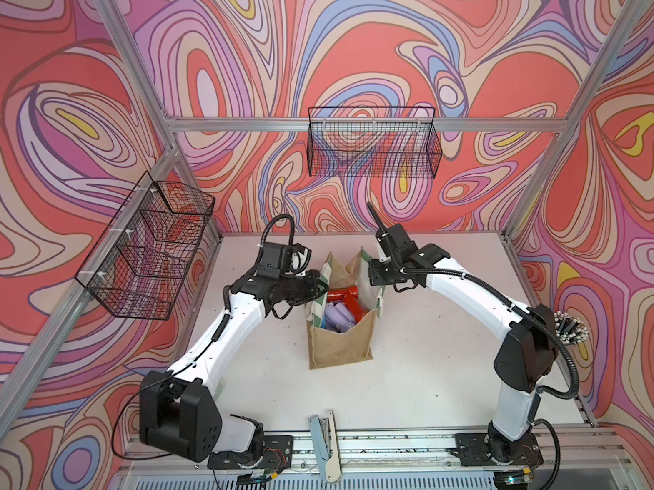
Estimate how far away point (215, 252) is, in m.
1.233
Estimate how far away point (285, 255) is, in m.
0.651
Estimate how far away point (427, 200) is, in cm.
115.4
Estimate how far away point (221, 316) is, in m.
0.518
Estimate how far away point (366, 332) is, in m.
0.794
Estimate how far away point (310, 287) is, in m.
0.723
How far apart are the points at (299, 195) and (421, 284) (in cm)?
66.9
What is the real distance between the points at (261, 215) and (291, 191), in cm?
17.4
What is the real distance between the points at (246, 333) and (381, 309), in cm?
36.8
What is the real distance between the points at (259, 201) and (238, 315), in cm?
72.3
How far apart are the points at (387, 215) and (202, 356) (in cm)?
90.0
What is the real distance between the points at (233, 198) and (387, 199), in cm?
57.5
